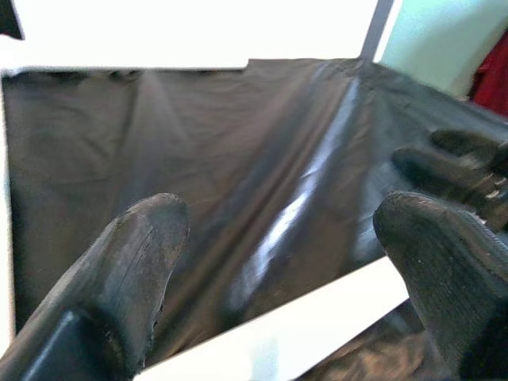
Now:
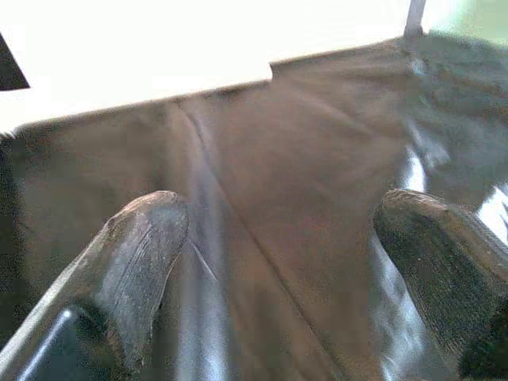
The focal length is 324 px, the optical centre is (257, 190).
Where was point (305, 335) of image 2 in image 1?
[212, 222]
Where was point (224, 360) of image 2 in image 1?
hidden
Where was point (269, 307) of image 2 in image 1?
[190, 205]
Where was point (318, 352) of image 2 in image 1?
[218, 230]
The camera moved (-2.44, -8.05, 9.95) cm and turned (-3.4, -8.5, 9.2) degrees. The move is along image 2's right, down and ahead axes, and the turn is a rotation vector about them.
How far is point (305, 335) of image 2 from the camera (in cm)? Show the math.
In image 1: (212, 222)
Lens distortion: small
With the camera's turn undone = (212, 222) rotated by (3.4, 8.5, -9.2) degrees = (264, 205)
Shift in y = 205 - 335 = -130 px
Pixels from centre = 205 - 190 = 15 px
Depth = (focal length * move down - pixels from centre * move ahead) / shift = (324 * (-8.05) - 15 * 9.95) / (-130) = (-2608.2 - 149.25) / (-130) = -2757.45 / (-130) = 21.2 cm
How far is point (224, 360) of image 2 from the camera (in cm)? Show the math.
In image 1: hidden, so can't triangulate
Depth by eye: about 20.0 cm
